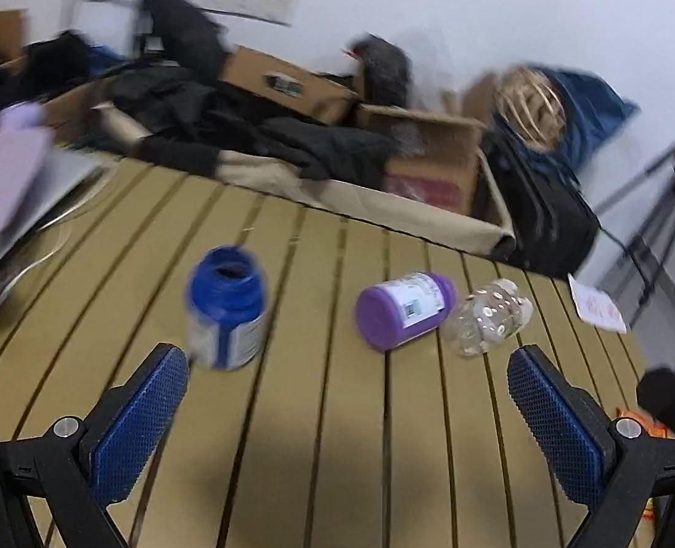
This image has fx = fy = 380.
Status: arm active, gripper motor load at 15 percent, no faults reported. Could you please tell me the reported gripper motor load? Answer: The reported gripper motor load is 15 percent.
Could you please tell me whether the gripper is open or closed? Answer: The gripper is open.
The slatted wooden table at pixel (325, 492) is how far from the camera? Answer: 25.1 cm
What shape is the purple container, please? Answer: Roughly cylindrical
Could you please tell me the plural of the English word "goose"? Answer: Geese
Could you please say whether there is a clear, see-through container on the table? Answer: Yes, there is a clear container on the table.
